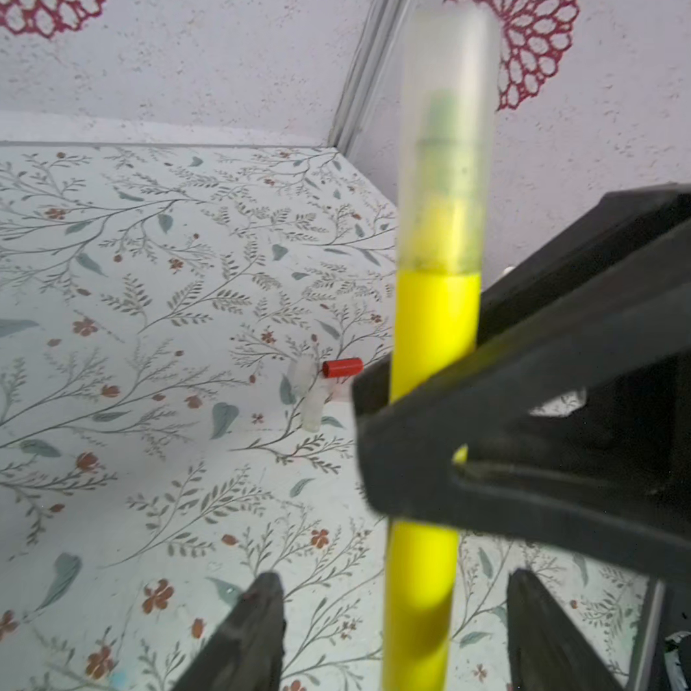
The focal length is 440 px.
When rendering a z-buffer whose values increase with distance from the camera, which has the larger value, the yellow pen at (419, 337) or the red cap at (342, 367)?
the red cap
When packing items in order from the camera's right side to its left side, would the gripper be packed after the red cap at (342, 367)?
no
